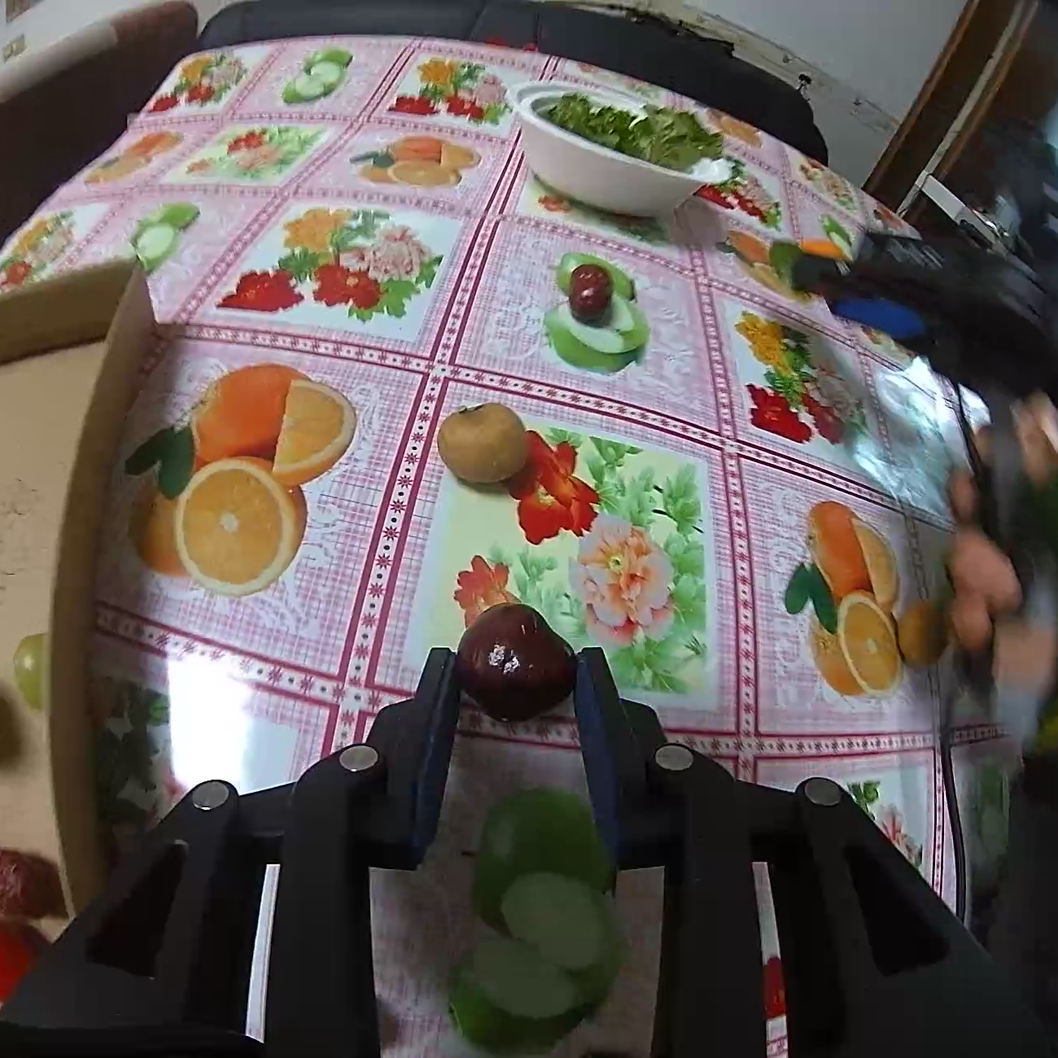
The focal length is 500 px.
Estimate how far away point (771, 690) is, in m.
0.153
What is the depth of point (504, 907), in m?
0.109
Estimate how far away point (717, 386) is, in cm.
21.2
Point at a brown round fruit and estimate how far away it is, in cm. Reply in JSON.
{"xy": [482, 440], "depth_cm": 14.6}
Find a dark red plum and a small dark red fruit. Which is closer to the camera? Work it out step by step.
Dark red plum: pixel (512, 667), depth ~ 11.1 cm
Small dark red fruit: pixel (585, 295), depth ~ 20.2 cm
Comparison: 11.1 < 20.2
Closer: dark red plum
